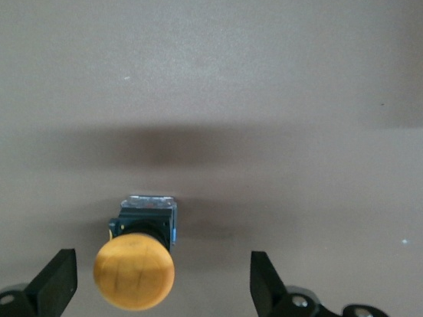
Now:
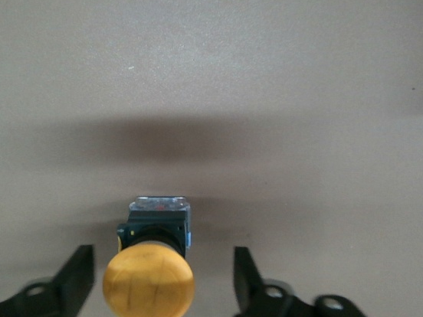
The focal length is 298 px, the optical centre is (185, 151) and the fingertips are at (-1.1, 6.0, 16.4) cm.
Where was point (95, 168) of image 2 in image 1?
[91, 168]
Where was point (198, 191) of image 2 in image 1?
[185, 192]
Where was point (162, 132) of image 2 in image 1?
[154, 137]
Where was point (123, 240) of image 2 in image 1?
[114, 233]
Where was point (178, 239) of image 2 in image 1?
[163, 233]
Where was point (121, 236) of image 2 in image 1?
[112, 229]
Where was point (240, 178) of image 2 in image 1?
[224, 181]
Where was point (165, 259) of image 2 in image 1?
[149, 247]
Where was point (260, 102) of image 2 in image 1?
[243, 112]
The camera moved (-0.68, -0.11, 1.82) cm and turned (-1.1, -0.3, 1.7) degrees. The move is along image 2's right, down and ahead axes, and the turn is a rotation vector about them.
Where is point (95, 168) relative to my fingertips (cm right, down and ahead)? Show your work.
Same point in image 1: (91, 168)
Lens distortion: small
Corrected for the turn = (91, 168) rotated by (1.1, 0.3, -1.7) degrees = (93, 165)
Parallax in y = 165 - 168 = -3 px, too small to triangulate
Estimated depth ≈ 19.2 cm
Right of the camera = (x - centre x) × depth / focal length = (95 - 185) × 19.2 / 298 = -5.8 cm
Down from the camera = (y - centre y) × depth / focal length = (168 - 151) × 19.2 / 298 = 1.1 cm
Offset = (right, down, depth) - fingertips = (-5.8, 1.1, 19.2) - (-1.1, 6.0, 16.4) = (-4.7, -4.9, 2.8) cm
Would the fingertips close on that exact spot? no
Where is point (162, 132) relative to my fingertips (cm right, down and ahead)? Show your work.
Same point in image 1: (154, 137)
Lens distortion: small
Corrected for the turn = (154, 137) rotated by (1.1, 0.3, -1.7) degrees = (155, 132)
Parallax in x = 155 - 162 = -7 px, too small to triangulate
Estimated depth ≈ 18.9 cm
Right of the camera = (x - centre x) × depth / focal length = (162 - 185) × 18.9 / 298 = -1.5 cm
Down from the camera = (y - centre y) × depth / focal length = (132 - 151) × 18.9 / 298 = -1.2 cm
Offset = (right, down, depth) - fingertips = (-1.5, -1.2, 18.9) - (-1.1, 6.0, 16.4) = (-0.4, -7.2, 2.5) cm
Would the fingertips close on that exact spot? no
